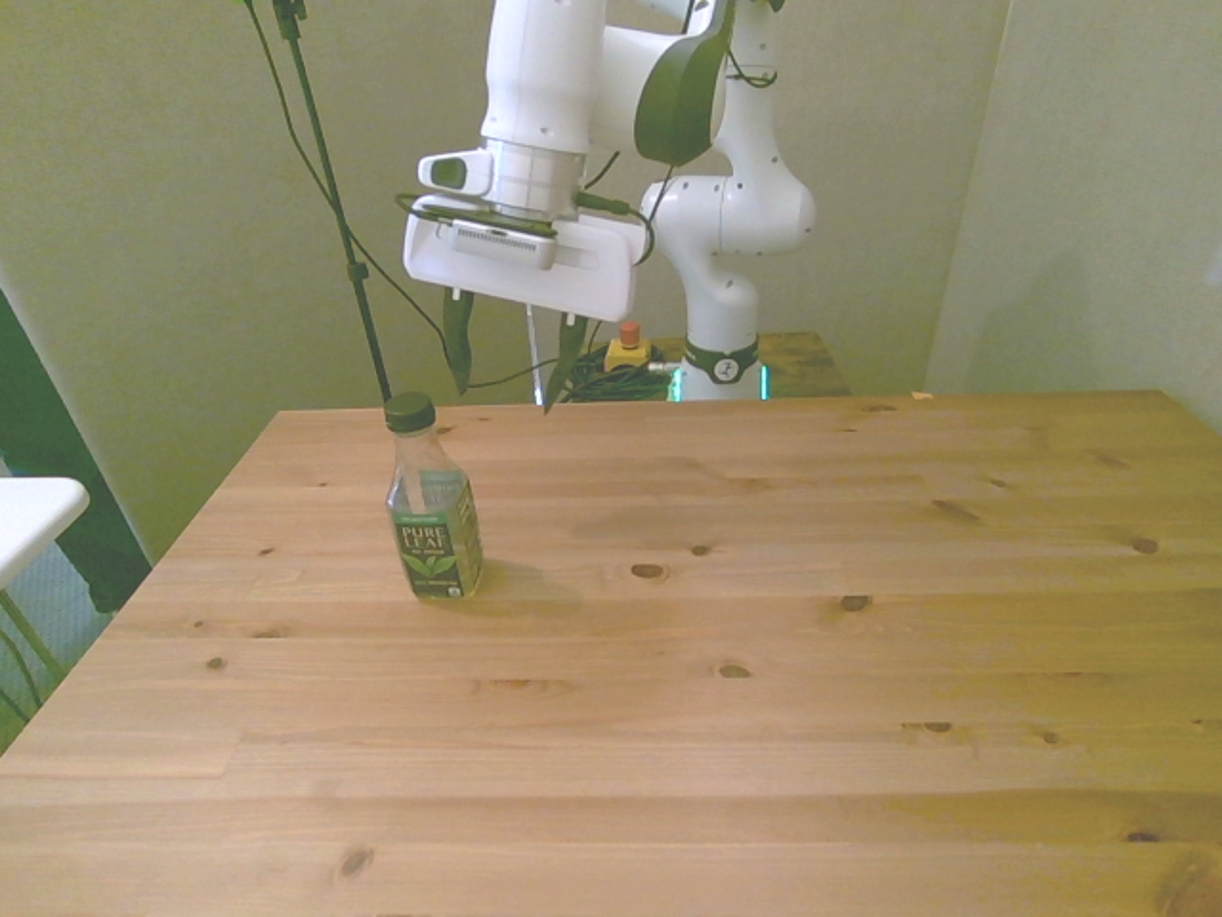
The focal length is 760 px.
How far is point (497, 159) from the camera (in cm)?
58.0
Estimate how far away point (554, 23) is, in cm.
53.8
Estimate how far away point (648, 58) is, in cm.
60.4
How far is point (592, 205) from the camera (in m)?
0.61
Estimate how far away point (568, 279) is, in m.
0.63
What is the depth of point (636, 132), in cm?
62.9
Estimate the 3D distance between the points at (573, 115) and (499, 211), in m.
0.09
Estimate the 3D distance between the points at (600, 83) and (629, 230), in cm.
12.1
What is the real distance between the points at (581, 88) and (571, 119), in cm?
2.2
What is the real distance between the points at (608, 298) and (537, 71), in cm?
17.5
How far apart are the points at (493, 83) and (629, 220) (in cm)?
14.3
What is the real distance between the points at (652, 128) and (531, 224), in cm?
12.7
